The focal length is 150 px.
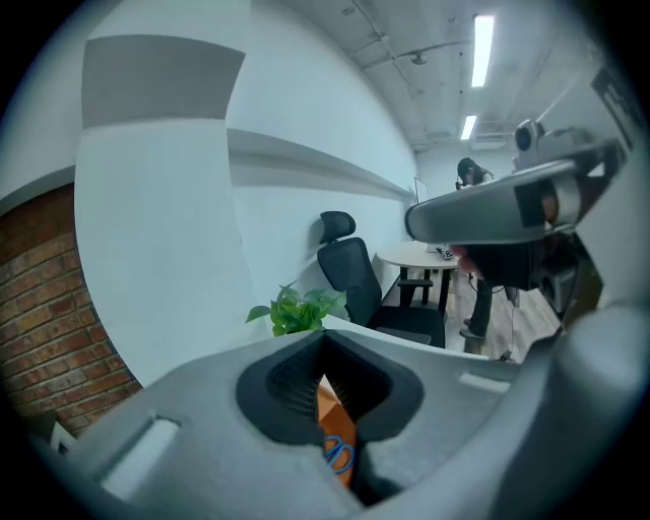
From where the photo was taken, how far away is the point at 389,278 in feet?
6.801

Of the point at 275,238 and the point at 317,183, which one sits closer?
the point at 275,238

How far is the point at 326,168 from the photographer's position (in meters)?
0.930

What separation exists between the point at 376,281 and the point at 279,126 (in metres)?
1.053

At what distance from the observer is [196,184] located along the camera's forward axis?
294mm

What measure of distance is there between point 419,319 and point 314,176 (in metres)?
1.109

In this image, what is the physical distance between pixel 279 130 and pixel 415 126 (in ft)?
12.182

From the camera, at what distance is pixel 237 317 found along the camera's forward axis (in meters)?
0.394

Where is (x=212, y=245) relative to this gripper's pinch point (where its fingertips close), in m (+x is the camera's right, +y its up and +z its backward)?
(-0.291, 0.085, -0.231)

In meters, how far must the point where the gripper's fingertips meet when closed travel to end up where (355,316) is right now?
0.786

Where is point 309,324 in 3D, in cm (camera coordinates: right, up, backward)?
(-3.7, -17.2, -37.3)

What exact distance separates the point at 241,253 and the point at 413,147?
473.5cm

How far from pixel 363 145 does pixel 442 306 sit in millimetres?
1423

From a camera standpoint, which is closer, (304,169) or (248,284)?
(248,284)

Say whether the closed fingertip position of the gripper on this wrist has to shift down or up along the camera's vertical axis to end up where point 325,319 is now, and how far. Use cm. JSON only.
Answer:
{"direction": "down", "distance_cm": 19.2}

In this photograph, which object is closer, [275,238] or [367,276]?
[275,238]

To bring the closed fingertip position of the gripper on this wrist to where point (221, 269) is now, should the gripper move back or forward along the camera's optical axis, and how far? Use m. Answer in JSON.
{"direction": "forward", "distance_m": 0.253}

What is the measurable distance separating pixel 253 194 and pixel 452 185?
4326 mm

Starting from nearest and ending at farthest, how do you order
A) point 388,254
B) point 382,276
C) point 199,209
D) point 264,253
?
point 199,209
point 264,253
point 388,254
point 382,276

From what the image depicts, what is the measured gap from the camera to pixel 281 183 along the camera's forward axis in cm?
69.2

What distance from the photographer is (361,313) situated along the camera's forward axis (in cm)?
86.9

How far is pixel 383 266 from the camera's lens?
6.038ft

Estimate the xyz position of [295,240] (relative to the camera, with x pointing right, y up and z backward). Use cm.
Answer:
(-14.8, 9.1, -78.1)

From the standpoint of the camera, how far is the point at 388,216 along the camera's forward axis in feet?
6.262

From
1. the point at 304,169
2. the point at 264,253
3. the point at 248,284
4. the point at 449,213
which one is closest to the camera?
the point at 449,213

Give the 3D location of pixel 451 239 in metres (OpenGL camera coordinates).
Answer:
(0.070, 0.010, -0.069)

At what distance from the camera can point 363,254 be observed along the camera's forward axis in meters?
1.064
